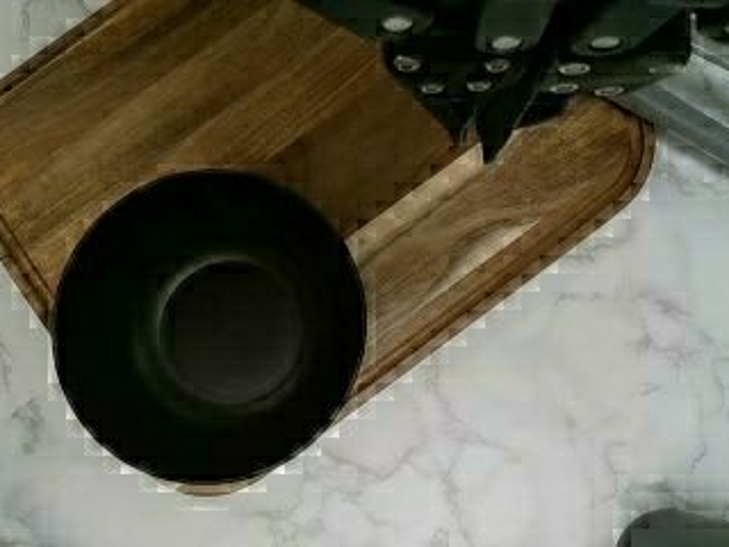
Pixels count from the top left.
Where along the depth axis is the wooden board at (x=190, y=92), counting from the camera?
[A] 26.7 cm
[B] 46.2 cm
[B]
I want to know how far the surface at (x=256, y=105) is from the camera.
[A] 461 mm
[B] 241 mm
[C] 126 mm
[A]
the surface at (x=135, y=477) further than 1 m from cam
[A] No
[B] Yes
[A]
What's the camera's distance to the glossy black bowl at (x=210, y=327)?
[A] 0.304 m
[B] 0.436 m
[B]
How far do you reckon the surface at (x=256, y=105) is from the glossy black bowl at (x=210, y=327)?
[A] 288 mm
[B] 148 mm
[B]
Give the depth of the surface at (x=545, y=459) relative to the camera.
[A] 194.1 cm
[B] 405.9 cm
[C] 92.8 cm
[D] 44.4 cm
[D]
